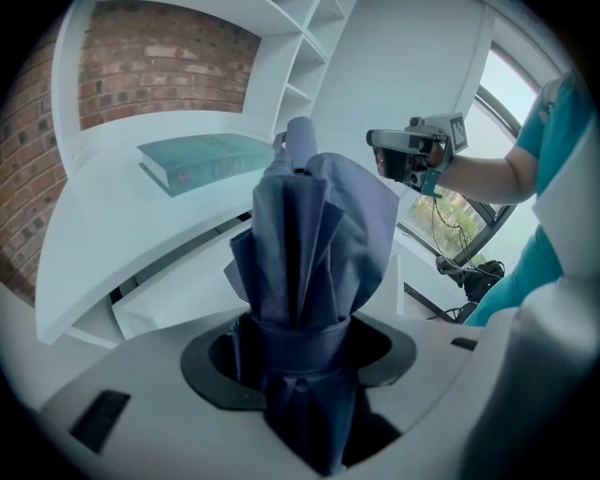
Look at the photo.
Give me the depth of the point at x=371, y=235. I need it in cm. Its depth is about 8.0 centimetres.
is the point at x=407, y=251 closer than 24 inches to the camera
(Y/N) N
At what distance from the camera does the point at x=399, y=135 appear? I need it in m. I'd say 0.146 metres.
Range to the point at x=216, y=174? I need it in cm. 16.8 centimetres.
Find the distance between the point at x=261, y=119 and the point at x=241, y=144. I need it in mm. It's about 480 millimetres.
